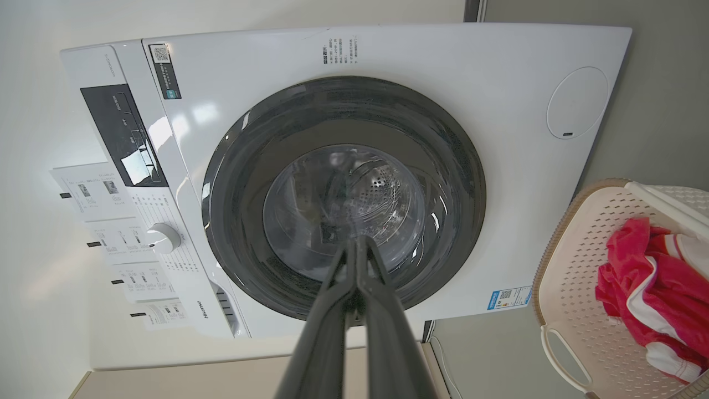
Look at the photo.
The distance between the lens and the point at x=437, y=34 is 37.7 centimetres.
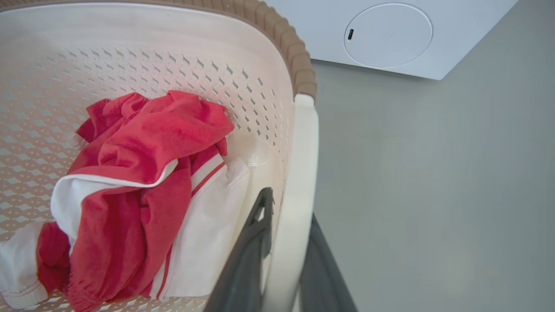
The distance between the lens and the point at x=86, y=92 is 20.2 centimetres.
